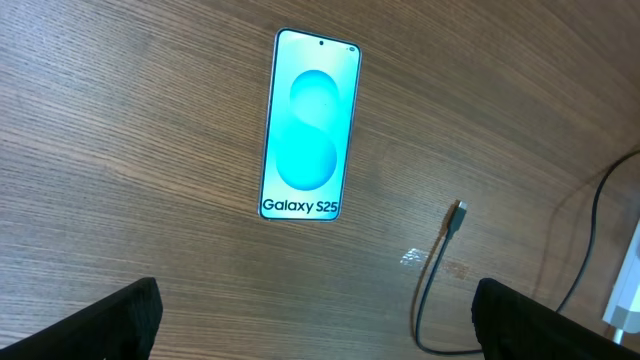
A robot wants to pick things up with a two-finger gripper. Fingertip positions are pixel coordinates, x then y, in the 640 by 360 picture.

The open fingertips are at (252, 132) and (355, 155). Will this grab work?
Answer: Yes

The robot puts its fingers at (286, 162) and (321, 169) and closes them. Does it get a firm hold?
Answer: No

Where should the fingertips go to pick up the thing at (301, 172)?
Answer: [[253, 122], [358, 136]]

